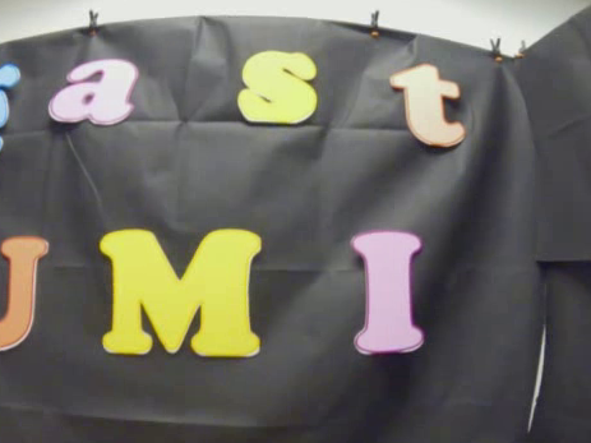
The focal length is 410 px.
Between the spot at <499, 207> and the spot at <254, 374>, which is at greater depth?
the spot at <499, 207>
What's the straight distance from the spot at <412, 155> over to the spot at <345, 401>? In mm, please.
708 millimeters
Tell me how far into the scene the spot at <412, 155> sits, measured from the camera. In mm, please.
1022 millimeters
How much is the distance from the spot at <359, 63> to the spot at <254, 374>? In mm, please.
993 millimeters
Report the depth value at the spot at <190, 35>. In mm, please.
1069 millimeters
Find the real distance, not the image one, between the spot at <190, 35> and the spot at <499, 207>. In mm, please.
1005 millimeters
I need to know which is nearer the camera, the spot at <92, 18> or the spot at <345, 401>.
the spot at <345, 401>
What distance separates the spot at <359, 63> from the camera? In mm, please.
1108 millimeters
